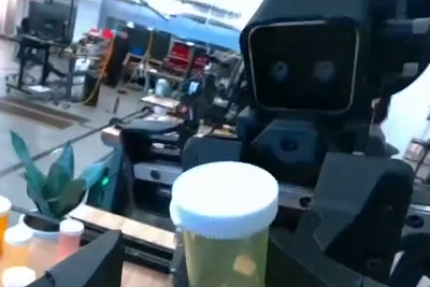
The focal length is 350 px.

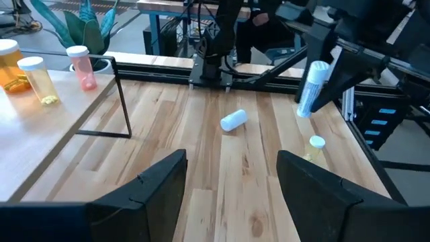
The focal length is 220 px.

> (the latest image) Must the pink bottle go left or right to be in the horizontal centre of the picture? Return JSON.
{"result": "right"}
